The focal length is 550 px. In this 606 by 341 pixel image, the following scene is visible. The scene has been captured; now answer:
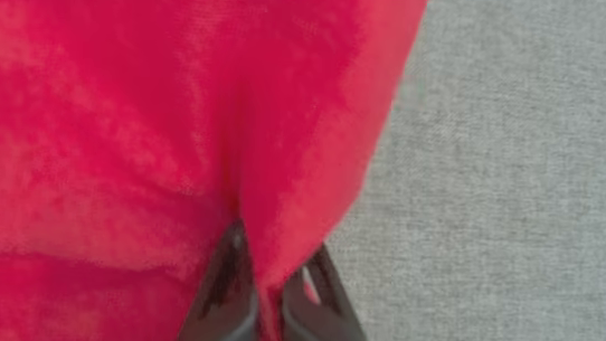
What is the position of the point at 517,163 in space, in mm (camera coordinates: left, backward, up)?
(-65, -176, 2)

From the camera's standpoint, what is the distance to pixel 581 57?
0.196 metres

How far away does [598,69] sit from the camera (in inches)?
7.82

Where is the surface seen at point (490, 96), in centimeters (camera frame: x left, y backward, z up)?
(-5.6, -17.4, 2.2)

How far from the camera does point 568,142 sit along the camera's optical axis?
18.7 centimetres

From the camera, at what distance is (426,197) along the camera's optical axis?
0.159m

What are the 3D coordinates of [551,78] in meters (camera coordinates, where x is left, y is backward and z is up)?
(-0.080, -0.187, 0.029)

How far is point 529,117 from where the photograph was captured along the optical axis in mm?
181

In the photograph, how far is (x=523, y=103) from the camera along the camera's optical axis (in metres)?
0.180

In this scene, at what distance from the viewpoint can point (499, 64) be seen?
0.177 metres

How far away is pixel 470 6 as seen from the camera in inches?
6.90

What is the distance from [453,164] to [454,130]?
1.0 cm

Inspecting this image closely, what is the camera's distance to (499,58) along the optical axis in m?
0.178
